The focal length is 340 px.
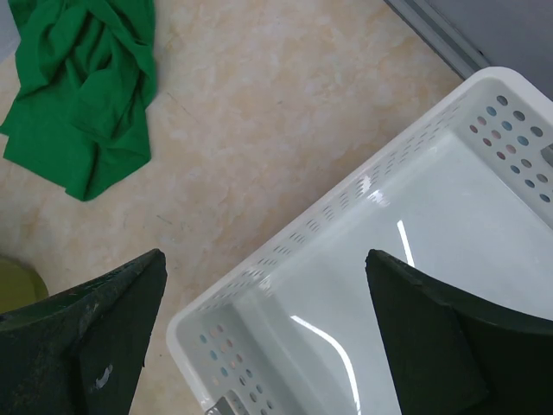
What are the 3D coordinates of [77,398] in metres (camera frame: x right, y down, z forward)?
(-0.048, 0.046, 0.081)

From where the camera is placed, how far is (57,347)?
2.89 inches

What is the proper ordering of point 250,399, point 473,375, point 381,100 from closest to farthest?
point 473,375 → point 250,399 → point 381,100

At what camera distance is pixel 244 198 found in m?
0.404

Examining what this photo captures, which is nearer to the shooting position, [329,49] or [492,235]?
[492,235]

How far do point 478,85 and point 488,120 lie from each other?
37 millimetres

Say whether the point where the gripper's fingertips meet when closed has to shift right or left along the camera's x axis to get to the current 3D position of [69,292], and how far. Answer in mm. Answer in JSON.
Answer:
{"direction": "left", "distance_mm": 55}

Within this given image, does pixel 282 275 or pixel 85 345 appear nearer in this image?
pixel 85 345

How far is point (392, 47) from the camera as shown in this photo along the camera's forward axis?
0.390 meters

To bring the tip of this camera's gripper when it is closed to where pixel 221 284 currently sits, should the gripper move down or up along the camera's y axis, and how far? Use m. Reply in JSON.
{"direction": "down", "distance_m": 0.031}

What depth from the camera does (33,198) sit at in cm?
46.9

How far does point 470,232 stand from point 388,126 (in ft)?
0.504

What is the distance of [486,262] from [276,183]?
8.81 inches

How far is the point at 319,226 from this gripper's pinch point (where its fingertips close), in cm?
13.1

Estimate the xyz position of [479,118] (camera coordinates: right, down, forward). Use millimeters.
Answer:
(155, -70, 256)

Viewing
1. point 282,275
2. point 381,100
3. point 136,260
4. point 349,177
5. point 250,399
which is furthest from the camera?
point 381,100

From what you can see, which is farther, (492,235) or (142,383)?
(142,383)

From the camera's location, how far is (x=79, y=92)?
398 mm

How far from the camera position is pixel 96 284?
101mm

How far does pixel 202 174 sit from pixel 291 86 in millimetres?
153

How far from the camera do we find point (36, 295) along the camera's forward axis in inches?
16.64

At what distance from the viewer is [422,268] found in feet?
0.935

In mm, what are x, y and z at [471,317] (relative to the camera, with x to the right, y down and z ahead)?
(44, 24, 75)

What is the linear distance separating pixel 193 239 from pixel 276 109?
0.187 m

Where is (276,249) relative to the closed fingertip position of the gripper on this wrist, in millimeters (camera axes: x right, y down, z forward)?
(3, 8, 96)

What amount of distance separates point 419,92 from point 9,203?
1.849ft

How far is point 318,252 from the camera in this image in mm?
304
